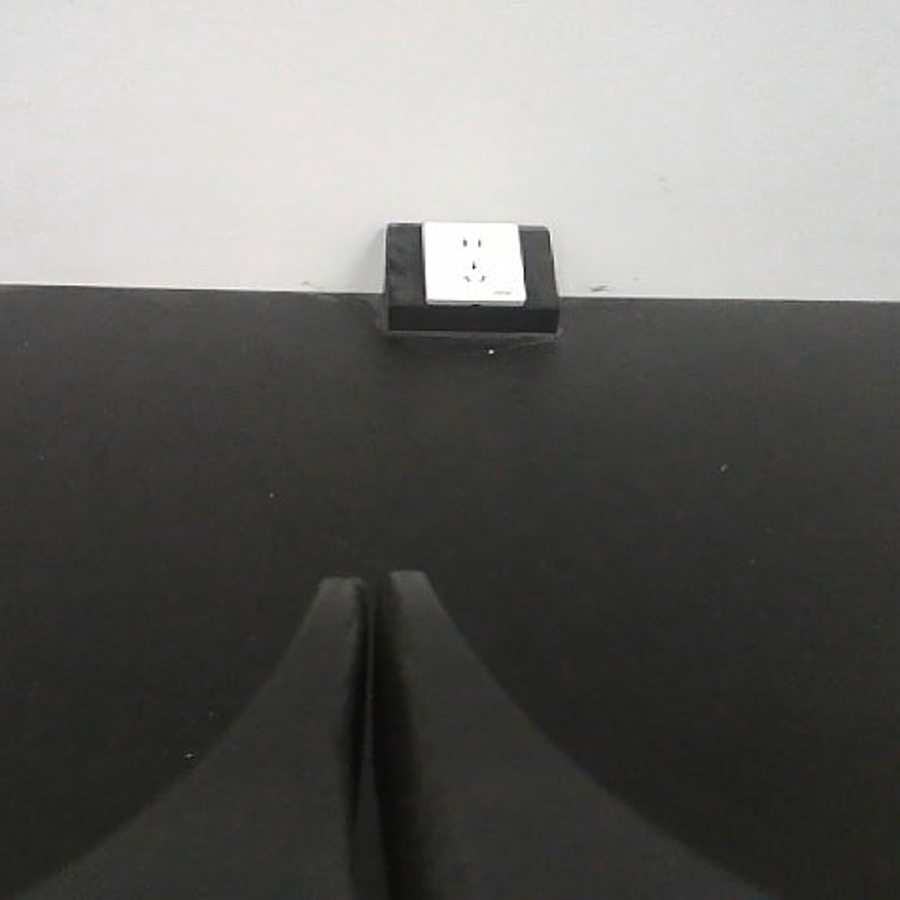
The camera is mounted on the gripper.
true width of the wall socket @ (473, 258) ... 3 in
